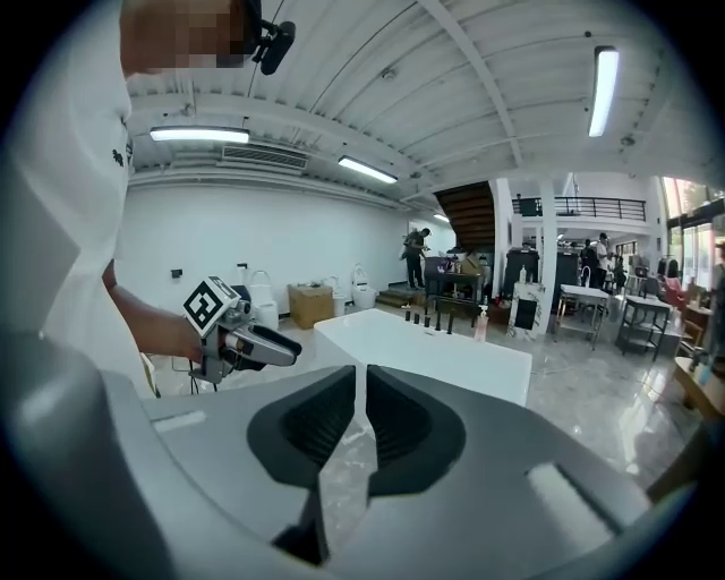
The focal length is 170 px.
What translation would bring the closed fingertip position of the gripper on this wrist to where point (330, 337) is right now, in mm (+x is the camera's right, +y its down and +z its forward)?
(-224, 332, 1104)

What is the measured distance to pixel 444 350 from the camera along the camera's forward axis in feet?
3.441

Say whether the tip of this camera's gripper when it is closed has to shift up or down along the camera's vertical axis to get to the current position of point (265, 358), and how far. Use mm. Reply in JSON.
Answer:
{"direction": "down", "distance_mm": 51}

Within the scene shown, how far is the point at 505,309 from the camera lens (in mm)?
2413

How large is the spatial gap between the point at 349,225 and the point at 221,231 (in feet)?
8.694

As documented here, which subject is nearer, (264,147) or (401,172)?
(264,147)

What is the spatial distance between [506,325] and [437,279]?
1.498 metres

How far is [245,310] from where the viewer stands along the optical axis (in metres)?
0.252

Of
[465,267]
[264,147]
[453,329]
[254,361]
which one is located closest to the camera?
[254,361]

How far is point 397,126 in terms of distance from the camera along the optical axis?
68.80 inches

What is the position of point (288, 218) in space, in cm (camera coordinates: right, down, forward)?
(-143.2, -129.3, 307.0)

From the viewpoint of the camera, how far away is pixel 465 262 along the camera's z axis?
2.964 meters

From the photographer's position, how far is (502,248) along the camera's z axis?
2.725 meters

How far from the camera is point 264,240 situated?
2855mm

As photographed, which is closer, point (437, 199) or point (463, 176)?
point (463, 176)

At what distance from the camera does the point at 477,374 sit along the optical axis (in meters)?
0.765

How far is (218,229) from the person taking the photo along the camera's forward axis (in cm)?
234.5

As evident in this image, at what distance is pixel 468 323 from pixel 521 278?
3.835 ft

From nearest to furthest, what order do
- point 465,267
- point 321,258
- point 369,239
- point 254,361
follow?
point 254,361 → point 465,267 → point 321,258 → point 369,239

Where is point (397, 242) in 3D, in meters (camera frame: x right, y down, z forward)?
(1.035, -1.220, 4.907)

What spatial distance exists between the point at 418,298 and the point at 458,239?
2.405m

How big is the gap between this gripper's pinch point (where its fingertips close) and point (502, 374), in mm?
1083

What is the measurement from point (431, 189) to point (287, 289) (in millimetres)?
3704

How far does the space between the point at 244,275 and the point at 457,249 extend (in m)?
4.656

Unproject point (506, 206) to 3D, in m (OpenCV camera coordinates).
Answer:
(3.422, -1.833, 3.120)

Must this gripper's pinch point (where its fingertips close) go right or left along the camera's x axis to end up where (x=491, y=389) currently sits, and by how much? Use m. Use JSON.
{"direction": "right", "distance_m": 0.626}

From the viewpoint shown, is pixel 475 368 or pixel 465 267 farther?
pixel 465 267
